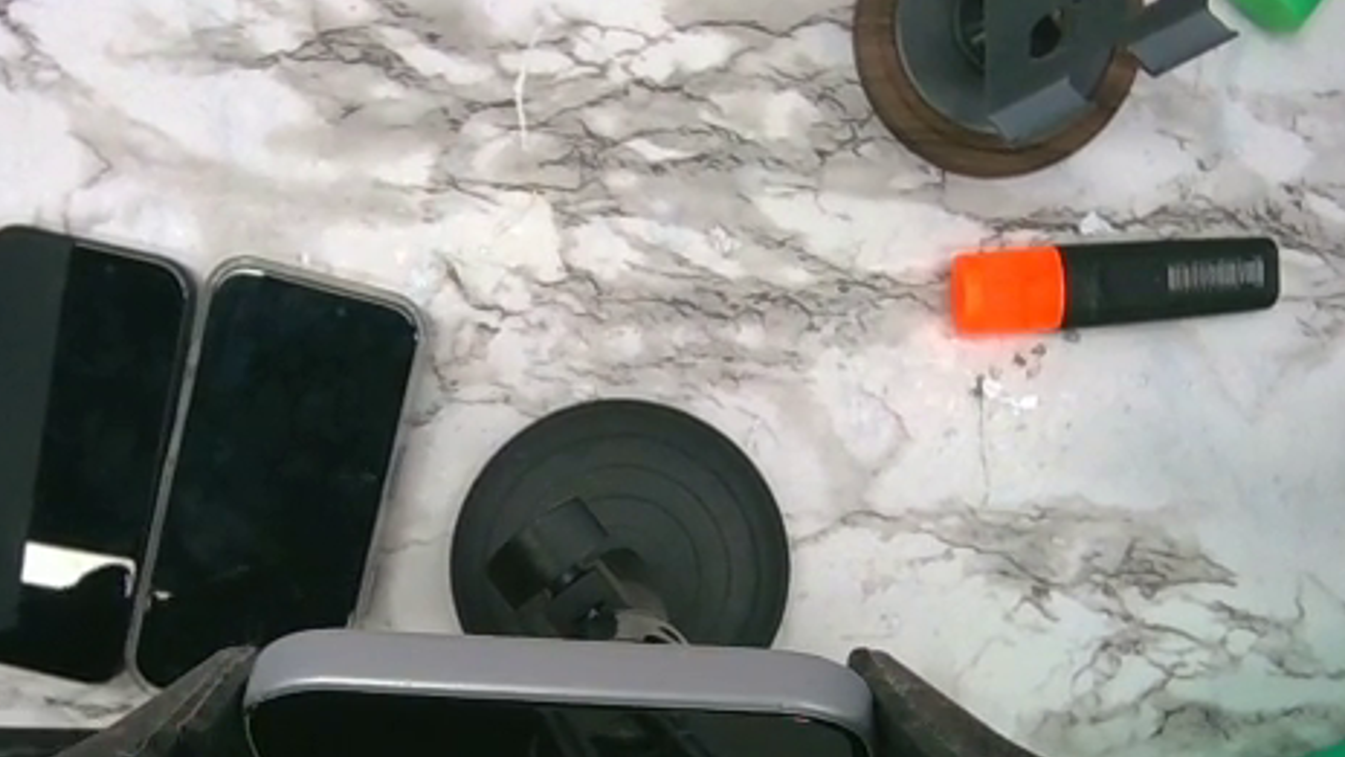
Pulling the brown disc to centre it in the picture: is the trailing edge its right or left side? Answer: right
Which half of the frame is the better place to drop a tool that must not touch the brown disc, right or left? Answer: left
